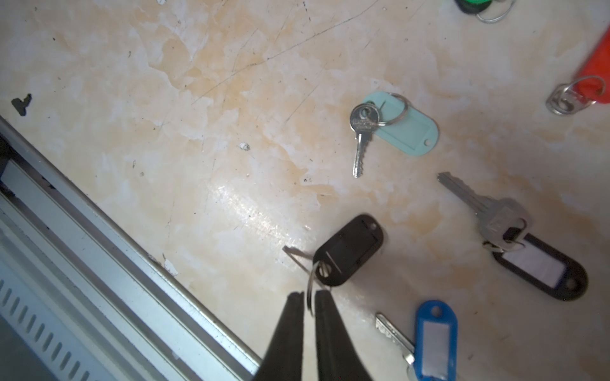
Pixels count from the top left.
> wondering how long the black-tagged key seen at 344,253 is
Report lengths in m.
About 0.049 meters, I think.
